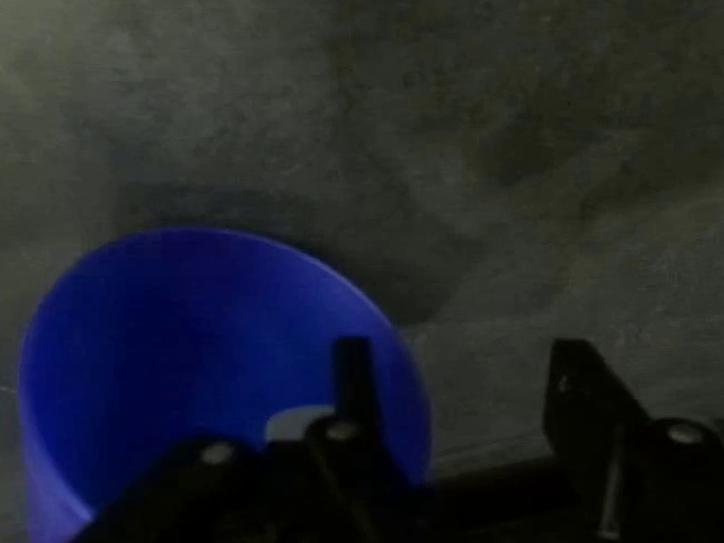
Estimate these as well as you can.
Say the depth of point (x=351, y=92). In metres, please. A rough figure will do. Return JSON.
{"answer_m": 0.16}
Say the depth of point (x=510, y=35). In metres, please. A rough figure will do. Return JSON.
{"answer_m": 0.16}
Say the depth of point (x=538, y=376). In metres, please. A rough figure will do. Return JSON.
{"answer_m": 0.23}
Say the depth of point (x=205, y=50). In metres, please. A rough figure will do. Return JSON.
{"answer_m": 0.15}
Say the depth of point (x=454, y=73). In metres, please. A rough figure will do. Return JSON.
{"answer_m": 0.16}
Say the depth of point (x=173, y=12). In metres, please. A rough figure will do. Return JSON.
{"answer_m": 0.15}
